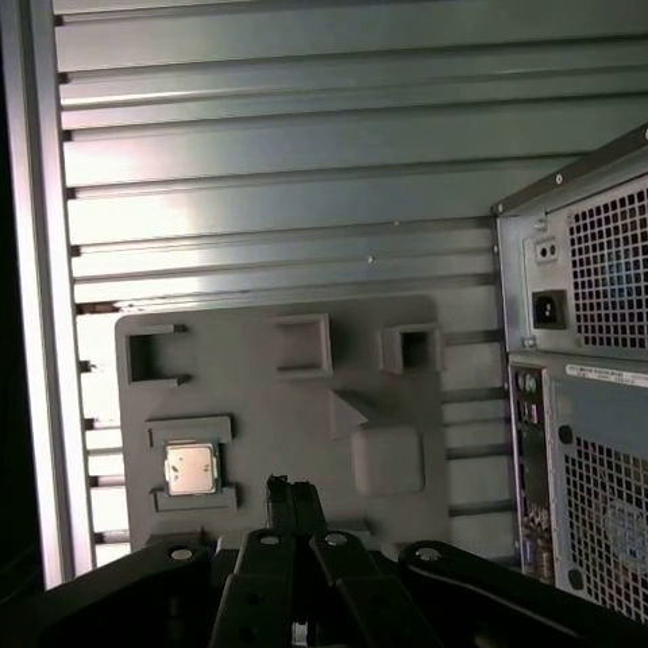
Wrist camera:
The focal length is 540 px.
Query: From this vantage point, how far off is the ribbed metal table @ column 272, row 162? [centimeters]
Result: 36.7
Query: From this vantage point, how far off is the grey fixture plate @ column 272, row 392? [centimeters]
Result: 36.2
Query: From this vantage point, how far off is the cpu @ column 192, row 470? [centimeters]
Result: 34.9
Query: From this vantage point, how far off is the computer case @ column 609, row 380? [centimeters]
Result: 25.1
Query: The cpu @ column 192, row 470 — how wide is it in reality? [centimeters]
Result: 3.5
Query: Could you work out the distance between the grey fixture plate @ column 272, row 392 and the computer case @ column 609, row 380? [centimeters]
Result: 19.5
